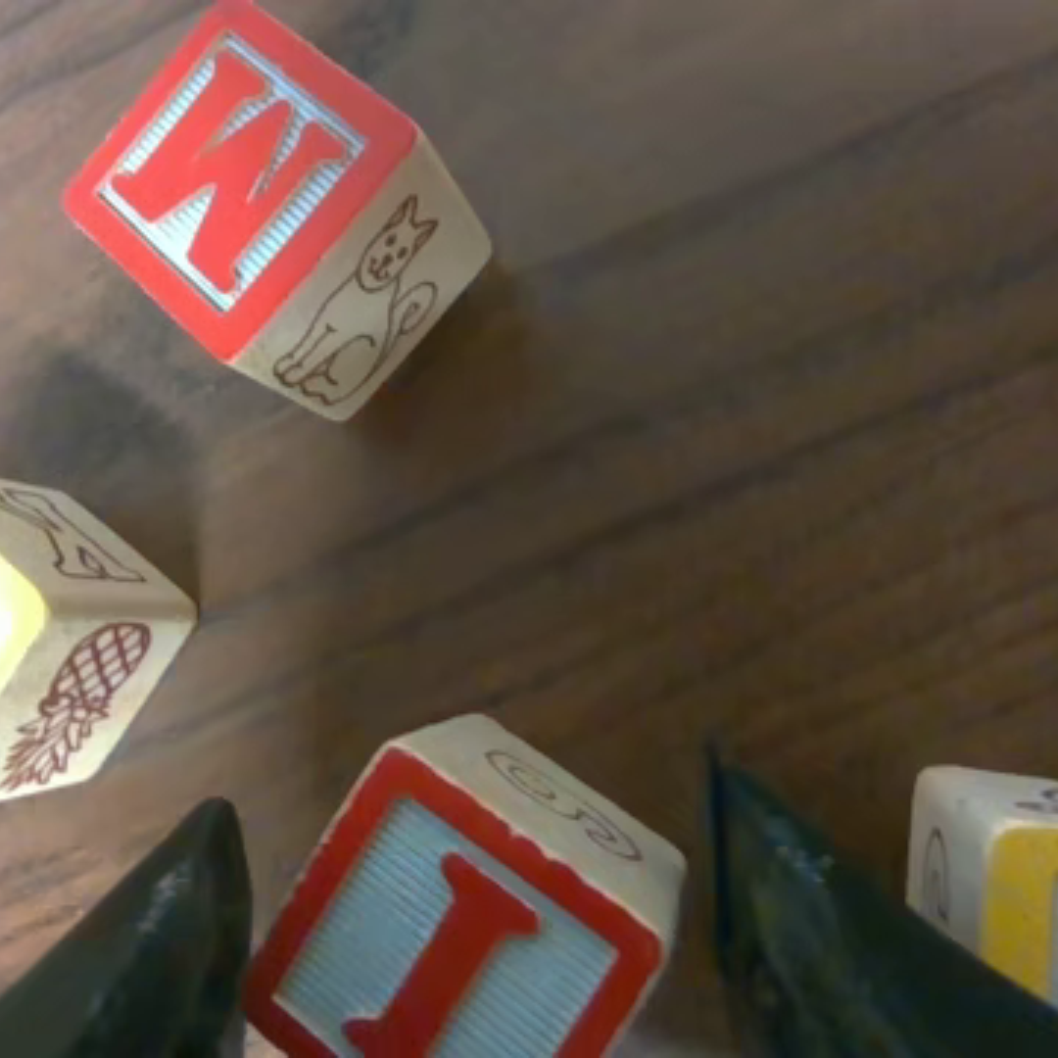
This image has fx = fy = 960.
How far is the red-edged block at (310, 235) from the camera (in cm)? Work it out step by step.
Actual size ~ 3.9 cm
Endpoints: (140, 98), (423, 327)
Size in the image = sqrt((423 - 140)**2 + (327 - 98)**2) = 364 px
Distance from the camera = focal length * actual size / size in the image = 960 * 3.9 / 364 = 10.3 cm
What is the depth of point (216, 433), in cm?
12.8
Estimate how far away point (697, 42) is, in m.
0.116
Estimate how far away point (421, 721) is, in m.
0.115
